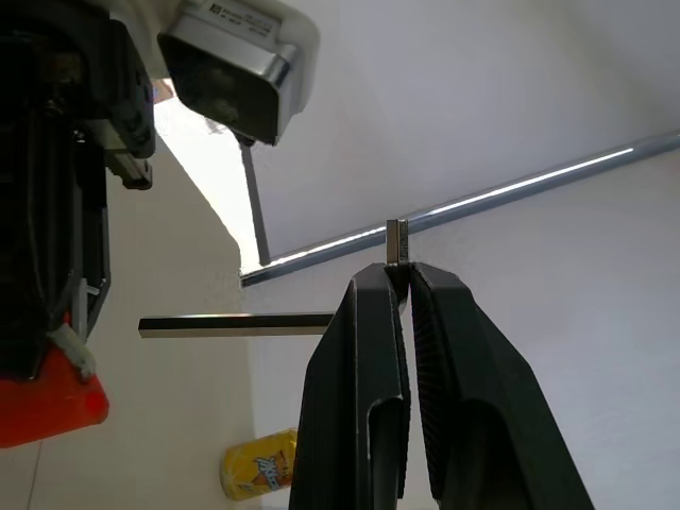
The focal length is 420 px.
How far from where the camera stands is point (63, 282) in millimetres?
94

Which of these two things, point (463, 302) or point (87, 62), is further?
point (87, 62)

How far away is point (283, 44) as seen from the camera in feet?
0.405

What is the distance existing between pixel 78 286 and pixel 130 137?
4.9 cm

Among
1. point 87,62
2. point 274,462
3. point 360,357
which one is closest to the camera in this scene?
point 360,357

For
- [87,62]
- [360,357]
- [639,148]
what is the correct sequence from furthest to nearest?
[639,148] → [87,62] → [360,357]

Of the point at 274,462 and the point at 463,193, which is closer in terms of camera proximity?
the point at 274,462

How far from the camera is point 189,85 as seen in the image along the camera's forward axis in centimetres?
13.3

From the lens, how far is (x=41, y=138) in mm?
102

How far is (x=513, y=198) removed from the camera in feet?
3.076

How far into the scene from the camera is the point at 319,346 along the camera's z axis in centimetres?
7.2

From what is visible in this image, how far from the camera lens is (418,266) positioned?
0.305 ft

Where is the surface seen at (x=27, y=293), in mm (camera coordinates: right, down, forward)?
(-65, 8, 89)

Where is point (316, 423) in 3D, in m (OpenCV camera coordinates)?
(-0.003, 0.024, 0.060)

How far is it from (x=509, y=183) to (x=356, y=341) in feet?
3.220

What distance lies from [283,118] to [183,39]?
0.035m

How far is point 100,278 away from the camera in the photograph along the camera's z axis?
128 millimetres

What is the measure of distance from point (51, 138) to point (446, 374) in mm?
107

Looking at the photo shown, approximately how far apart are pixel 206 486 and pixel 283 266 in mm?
535

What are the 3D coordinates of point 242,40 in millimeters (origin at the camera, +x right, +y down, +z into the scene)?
(-26, -61, 121)

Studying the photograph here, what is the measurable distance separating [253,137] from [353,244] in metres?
0.811

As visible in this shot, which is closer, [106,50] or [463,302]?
[463,302]

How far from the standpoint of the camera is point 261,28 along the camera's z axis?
12.3cm
